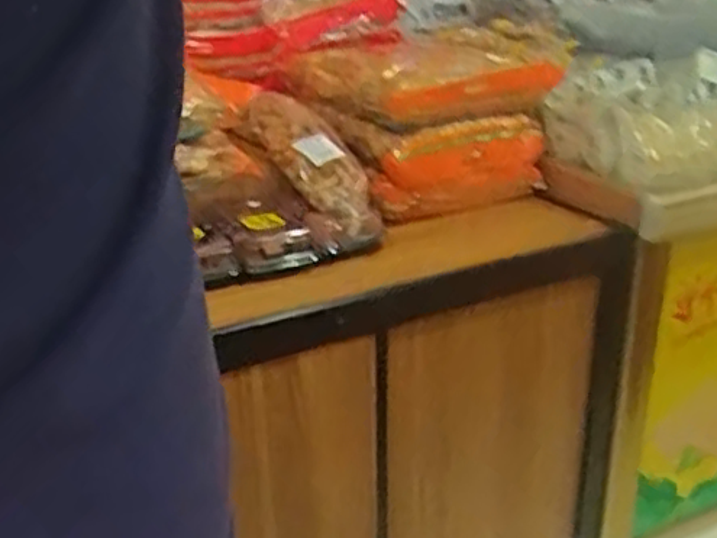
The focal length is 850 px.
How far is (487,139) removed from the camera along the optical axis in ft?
4.210

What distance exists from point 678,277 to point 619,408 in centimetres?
23.4

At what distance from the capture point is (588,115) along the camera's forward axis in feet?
4.286

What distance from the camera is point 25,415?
0.129m

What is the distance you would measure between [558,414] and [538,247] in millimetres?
286

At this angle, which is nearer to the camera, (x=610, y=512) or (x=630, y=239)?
(x=630, y=239)

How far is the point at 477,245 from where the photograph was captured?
1287mm

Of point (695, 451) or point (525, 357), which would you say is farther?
point (695, 451)

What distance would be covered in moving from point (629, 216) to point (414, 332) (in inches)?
15.27

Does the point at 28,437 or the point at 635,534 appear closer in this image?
the point at 28,437

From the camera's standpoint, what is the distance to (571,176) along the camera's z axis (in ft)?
4.322

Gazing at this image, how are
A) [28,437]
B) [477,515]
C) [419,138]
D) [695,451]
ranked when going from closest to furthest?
[28,437] → [419,138] → [477,515] → [695,451]

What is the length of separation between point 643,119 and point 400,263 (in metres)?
0.423

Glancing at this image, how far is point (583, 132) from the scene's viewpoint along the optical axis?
1308 millimetres

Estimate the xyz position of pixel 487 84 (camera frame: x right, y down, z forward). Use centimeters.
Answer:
(19.4, -27.7, 126.8)

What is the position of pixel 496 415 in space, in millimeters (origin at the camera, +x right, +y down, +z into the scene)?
(219, 232, 1333)

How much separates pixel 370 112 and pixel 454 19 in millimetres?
632

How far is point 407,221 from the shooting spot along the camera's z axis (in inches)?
50.96

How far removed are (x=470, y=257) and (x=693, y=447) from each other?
587mm

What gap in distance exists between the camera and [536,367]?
1288 mm

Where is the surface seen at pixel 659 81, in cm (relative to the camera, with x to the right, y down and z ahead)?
(51.5, -32.0, 142.3)

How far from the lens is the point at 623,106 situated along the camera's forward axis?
1.262 m

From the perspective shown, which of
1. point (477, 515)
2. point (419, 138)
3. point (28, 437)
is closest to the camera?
point (28, 437)
